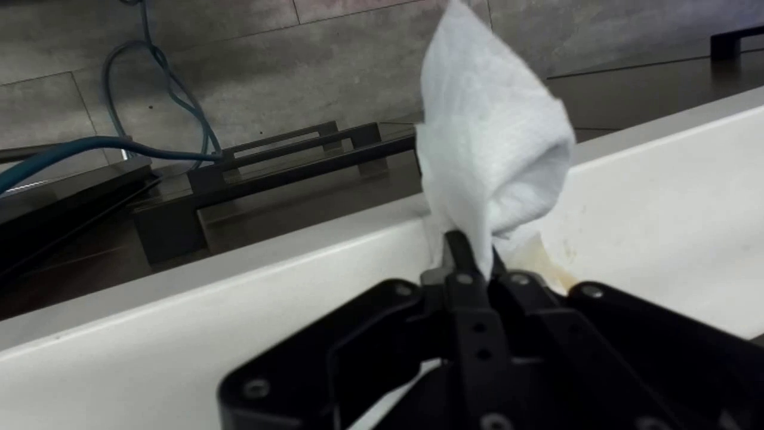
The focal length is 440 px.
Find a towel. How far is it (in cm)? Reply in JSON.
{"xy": [483, 119], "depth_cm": 14.2}
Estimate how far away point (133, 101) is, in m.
0.909
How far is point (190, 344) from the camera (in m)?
0.172
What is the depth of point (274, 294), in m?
0.177
